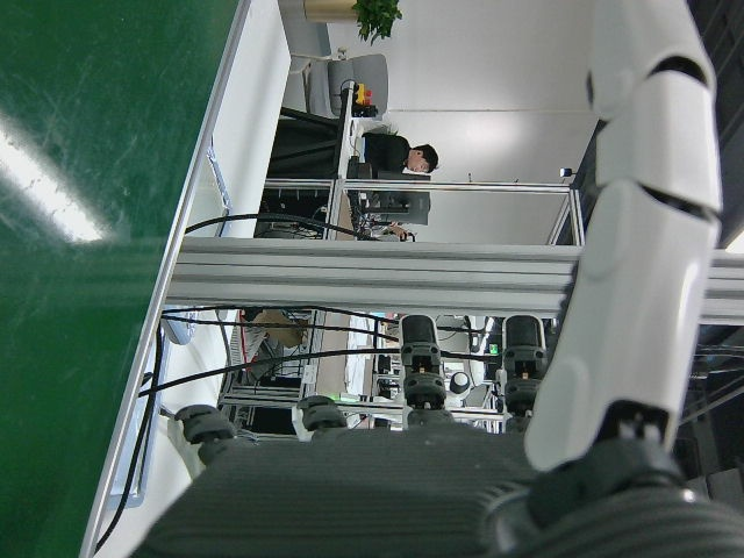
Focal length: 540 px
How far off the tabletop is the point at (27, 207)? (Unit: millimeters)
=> Its height is 0 millimetres.
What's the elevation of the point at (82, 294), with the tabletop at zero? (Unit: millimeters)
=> It's 0 millimetres up.
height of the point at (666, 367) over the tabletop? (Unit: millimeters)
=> It's 189 millimetres up.
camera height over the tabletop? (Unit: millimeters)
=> It's 145 millimetres up.
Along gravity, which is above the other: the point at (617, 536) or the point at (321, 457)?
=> It's the point at (617, 536).
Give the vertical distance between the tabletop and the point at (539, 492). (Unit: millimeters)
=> Its height is 172 millimetres.
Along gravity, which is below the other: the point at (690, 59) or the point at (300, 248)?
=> The point at (300, 248) is lower.
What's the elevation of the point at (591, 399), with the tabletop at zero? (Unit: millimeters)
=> It's 179 millimetres up.
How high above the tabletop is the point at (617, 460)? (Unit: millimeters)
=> It's 182 millimetres up.
